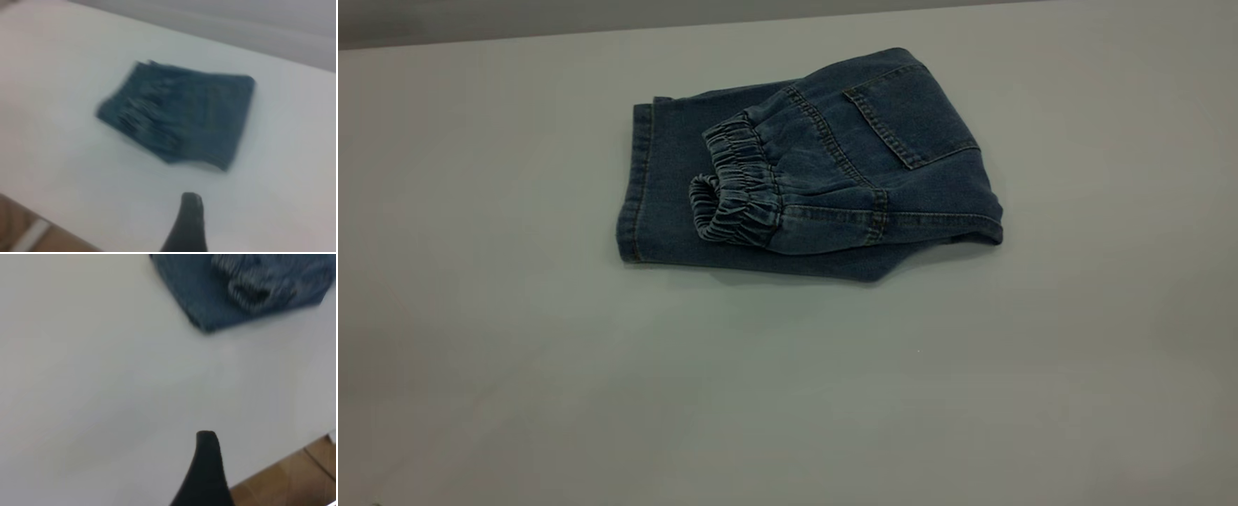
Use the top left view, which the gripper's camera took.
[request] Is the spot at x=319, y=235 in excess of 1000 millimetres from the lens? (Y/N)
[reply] N
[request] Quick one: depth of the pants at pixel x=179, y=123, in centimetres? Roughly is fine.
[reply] 62 centimetres
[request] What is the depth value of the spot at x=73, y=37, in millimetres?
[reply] 846 millimetres
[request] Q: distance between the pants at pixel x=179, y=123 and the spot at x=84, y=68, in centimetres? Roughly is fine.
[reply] 29 centimetres
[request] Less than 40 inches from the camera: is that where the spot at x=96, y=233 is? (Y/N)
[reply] Y
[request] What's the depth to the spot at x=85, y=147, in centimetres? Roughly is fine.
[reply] 60 centimetres
